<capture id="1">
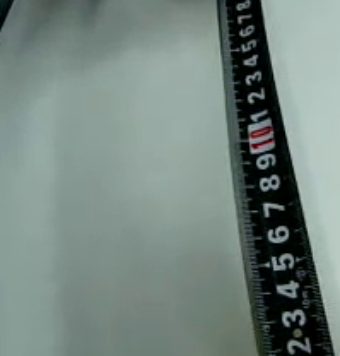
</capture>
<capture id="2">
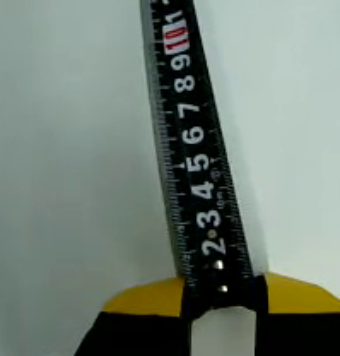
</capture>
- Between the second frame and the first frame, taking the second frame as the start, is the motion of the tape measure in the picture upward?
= no
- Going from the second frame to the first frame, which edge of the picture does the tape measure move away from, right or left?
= left
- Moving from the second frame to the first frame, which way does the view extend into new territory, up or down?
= up
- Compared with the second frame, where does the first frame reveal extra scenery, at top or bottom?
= top
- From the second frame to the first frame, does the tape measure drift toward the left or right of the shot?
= right
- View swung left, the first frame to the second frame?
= no
